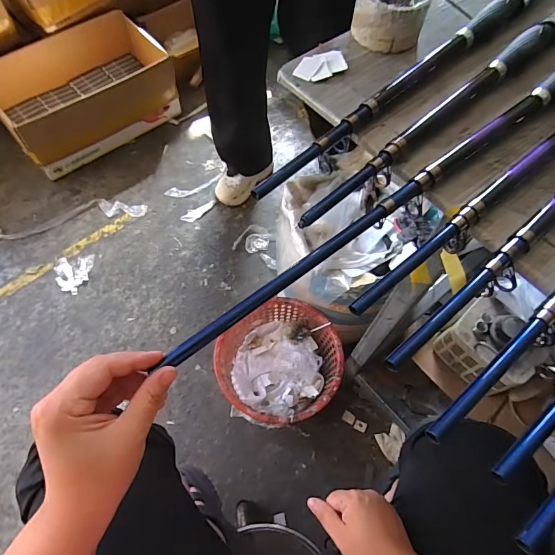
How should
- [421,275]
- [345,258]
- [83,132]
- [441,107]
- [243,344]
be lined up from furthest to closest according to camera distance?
1. [83,132]
2. [243,344]
3. [345,258]
4. [421,275]
5. [441,107]

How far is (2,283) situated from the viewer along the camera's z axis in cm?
118.5

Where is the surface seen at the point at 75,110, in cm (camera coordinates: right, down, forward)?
(-68.7, -55.5, 132.6)

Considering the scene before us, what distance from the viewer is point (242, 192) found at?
1361 mm

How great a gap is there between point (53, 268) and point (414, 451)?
1.189 meters

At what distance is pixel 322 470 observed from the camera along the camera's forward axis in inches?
37.47

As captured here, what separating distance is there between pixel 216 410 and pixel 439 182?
0.859 m

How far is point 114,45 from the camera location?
154.1cm

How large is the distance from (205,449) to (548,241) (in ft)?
2.976

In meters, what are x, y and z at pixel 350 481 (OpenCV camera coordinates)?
(0.184, 0.521, 0.937)

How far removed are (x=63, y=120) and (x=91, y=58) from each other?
37.7 centimetres

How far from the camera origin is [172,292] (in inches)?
47.26

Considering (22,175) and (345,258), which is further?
(22,175)

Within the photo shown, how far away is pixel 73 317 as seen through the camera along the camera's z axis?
1.156 metres

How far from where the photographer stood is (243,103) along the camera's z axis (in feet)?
3.554

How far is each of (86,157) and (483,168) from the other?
4.585ft

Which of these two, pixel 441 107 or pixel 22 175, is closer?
pixel 441 107

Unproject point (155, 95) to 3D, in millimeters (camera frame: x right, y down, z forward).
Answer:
(-449, -657, 1448)

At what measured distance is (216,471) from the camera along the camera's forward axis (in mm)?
956

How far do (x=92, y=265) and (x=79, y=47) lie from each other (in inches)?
34.09

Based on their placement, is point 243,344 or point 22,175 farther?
point 22,175

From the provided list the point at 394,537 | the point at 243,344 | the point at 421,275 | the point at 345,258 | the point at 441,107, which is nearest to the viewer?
the point at 394,537

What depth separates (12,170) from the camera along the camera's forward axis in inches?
55.53
